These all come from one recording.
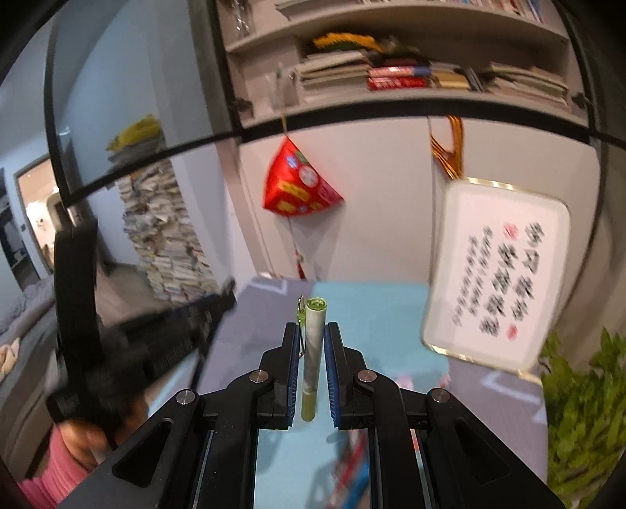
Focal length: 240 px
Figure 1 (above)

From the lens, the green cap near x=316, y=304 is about 119 millimeters away.
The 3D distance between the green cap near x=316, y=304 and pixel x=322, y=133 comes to 529 millimeters.
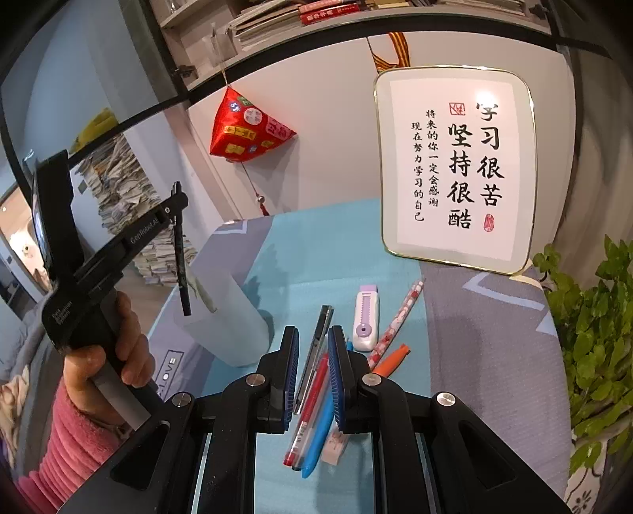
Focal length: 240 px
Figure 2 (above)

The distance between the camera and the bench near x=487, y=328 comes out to 198 millimeters.
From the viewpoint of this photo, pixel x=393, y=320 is 241 millimeters away.
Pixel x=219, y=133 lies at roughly 429 millimeters from the camera.
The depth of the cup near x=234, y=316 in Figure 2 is 222 millimeters.
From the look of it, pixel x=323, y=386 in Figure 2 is 214 millimeters from the camera.
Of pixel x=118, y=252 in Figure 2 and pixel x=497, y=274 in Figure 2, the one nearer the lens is pixel x=118, y=252 in Figure 2.
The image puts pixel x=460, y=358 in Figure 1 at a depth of 282 millimeters.
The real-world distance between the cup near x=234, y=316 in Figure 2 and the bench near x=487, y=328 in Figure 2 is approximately 254 millimeters.
